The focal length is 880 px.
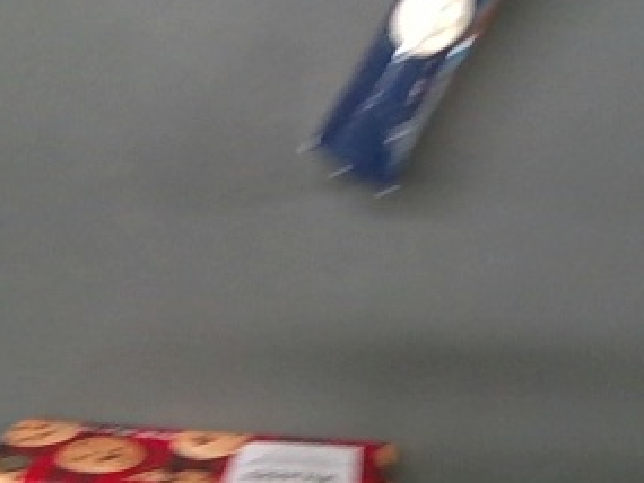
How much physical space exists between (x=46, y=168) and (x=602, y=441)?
0.383 metres

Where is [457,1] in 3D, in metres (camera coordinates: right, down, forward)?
(0.059, -0.104, 0.388)

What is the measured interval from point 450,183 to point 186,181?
0.159 meters

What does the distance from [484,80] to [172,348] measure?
0.251 metres

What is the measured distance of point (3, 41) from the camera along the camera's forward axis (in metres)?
0.536

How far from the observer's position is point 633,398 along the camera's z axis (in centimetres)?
53.0

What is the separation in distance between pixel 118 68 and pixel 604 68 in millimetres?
284

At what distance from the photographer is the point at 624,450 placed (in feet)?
1.756

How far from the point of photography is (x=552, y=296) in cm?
52.7

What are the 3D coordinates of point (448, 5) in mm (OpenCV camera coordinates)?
(55, -102, 388)

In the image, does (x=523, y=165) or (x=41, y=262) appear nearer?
(x=523, y=165)

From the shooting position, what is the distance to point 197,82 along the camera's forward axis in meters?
0.529

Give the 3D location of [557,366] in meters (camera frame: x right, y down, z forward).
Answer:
(0.145, 0.078, 0.532)

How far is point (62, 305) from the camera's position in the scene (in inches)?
21.82

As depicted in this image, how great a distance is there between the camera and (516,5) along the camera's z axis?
1.661ft

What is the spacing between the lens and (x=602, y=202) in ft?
1.695

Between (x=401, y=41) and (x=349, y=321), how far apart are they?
0.202 m

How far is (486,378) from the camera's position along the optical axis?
53.7 cm

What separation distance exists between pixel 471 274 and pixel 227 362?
0.530 feet
